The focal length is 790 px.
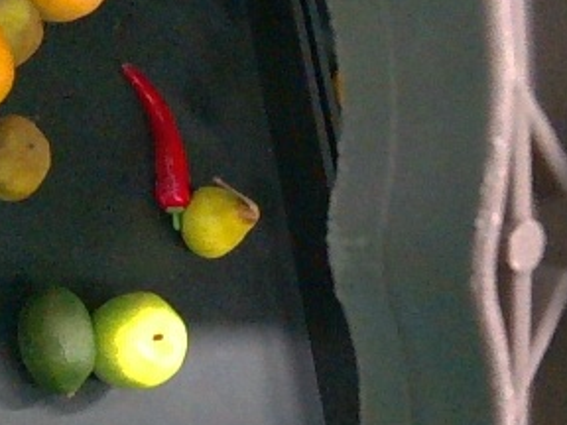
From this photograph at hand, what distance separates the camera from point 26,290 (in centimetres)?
60.4

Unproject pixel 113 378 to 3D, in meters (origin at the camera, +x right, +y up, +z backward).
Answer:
(-0.134, -0.131, -0.614)

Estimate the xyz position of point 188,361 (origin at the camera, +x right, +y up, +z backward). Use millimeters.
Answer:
(-90, -141, -736)

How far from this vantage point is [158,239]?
0.755m

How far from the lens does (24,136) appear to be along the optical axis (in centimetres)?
59.9

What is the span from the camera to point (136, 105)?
788mm

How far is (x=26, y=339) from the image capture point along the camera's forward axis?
563 millimetres

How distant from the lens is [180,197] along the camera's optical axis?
0.767m

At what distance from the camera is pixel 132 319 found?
0.612 meters

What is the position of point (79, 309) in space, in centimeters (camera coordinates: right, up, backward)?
(-15.0, -7.3, -58.6)

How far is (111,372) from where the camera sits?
609 mm

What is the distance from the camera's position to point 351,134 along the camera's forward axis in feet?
0.227
